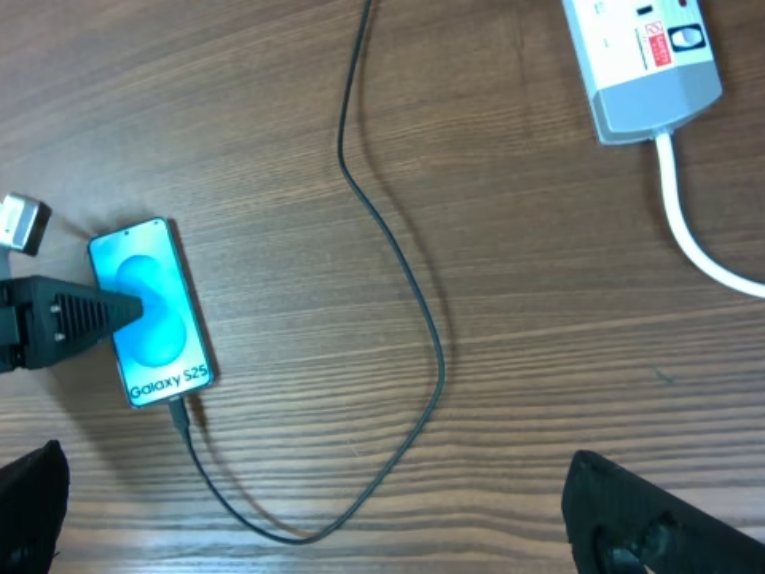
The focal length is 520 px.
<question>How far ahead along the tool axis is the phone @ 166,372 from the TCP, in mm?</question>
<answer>Around 275 mm</answer>
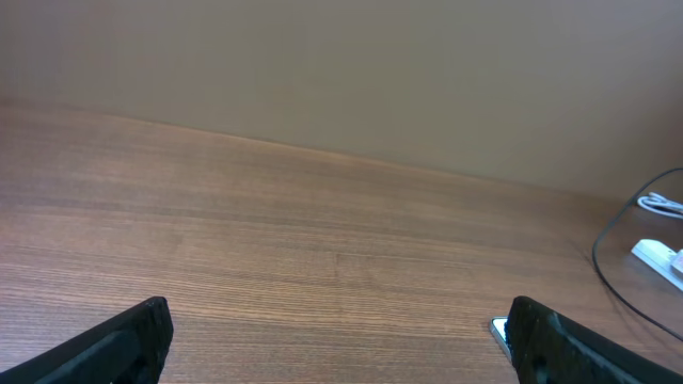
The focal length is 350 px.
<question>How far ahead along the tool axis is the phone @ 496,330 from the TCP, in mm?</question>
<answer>Around 176 mm</answer>
